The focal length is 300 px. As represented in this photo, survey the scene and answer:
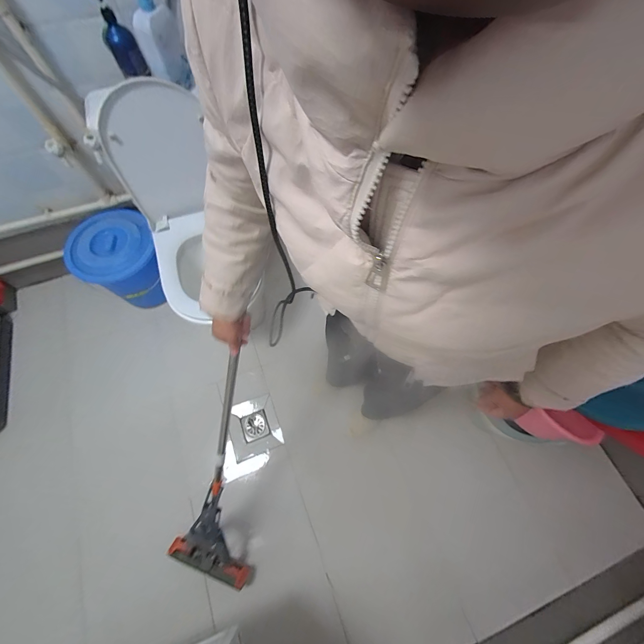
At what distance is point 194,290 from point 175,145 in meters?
0.469

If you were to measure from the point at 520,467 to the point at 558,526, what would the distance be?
20.9 cm

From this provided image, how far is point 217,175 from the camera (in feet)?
1.200

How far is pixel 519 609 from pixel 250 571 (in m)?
0.873

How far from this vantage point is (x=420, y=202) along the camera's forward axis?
167 millimetres

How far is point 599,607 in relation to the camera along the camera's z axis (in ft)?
2.810

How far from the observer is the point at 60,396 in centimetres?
147.3

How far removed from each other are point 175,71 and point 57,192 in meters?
0.726

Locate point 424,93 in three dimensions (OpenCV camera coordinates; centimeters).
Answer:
(3.6, -7.9, 10.5)

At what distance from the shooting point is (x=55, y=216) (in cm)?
118.6

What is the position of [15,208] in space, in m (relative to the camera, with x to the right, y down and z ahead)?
(-1.090, -0.405, 1.080)

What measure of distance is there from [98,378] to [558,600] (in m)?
2.119

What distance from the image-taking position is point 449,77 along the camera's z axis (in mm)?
100

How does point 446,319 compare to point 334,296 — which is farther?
point 334,296

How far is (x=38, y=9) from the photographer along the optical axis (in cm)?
76.4

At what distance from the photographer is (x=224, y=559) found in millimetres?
962

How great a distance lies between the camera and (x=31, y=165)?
103.9cm

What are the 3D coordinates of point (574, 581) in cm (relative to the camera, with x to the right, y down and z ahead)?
(81.4, 83.8, 98.0)

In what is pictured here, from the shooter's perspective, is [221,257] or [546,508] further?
[546,508]

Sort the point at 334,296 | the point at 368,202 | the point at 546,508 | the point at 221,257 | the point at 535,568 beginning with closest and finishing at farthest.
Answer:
the point at 368,202 < the point at 334,296 < the point at 221,257 < the point at 535,568 < the point at 546,508

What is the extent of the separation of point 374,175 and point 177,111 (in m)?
1.066

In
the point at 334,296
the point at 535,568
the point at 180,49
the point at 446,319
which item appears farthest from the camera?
the point at 535,568
